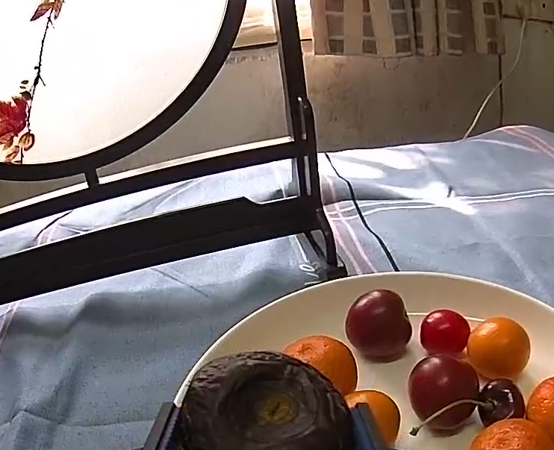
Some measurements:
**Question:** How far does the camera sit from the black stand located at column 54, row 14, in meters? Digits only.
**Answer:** 0.29

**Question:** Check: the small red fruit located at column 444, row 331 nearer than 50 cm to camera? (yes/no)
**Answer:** Yes

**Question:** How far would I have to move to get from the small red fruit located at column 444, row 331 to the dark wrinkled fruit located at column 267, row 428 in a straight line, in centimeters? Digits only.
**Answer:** 19

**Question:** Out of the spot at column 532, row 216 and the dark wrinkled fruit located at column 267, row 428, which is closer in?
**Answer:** dark wrinkled fruit located at column 267, row 428

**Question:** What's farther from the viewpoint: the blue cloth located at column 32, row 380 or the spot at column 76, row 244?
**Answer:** spot at column 76, row 244

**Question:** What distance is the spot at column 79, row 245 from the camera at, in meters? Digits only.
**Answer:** 0.36

